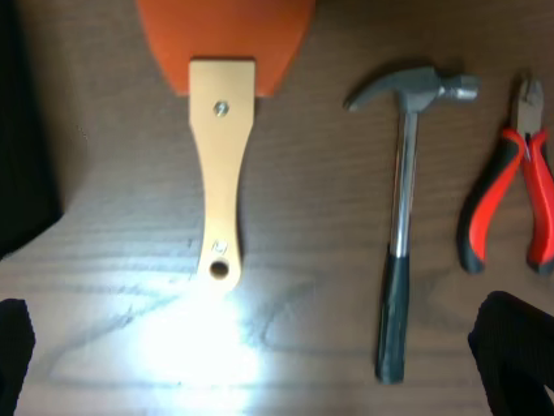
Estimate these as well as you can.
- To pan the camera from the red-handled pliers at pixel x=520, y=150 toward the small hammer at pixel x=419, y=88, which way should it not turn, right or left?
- right
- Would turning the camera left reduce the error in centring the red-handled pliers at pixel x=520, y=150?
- no
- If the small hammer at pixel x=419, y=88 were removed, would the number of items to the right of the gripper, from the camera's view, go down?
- yes
